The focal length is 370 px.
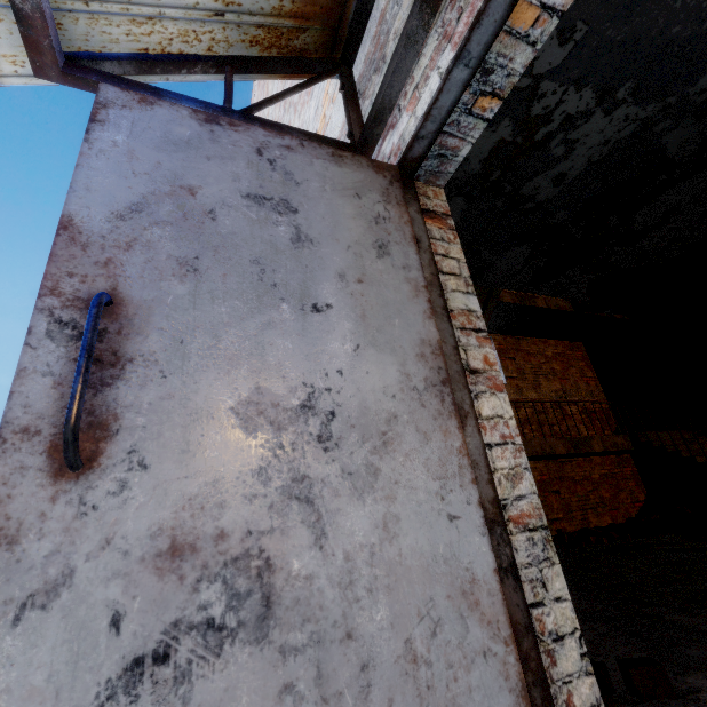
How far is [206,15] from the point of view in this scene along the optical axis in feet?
5.79

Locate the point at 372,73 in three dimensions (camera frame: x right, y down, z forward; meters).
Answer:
(0.11, -1.58, 2.08)

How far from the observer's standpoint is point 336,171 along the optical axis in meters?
1.53

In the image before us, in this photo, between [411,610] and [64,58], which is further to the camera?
[64,58]

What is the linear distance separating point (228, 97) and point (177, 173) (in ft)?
2.98

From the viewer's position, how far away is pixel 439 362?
1273mm

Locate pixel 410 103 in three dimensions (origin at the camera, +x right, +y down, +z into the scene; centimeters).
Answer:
(25, -112, 165)

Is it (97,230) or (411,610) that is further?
(97,230)

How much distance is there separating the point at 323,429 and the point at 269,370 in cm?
22

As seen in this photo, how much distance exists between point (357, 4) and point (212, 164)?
1.68 m

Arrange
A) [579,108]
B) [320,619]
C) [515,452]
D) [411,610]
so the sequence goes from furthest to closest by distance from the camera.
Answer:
[579,108]
[515,452]
[411,610]
[320,619]

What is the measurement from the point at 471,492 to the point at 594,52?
2877 millimetres

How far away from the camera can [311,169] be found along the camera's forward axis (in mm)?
1476

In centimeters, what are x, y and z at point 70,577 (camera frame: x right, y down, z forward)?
(-54, 43, 69)

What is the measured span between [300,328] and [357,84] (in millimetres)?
1995

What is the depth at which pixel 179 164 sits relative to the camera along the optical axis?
124 cm

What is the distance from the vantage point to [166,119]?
1308 mm

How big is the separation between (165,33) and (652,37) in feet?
9.31

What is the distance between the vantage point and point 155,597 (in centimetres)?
72

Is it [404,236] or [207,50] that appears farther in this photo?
[207,50]

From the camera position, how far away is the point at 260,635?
0.76 metres

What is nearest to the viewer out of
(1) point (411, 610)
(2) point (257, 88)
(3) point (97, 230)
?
(1) point (411, 610)

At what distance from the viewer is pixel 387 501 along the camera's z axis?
98 centimetres
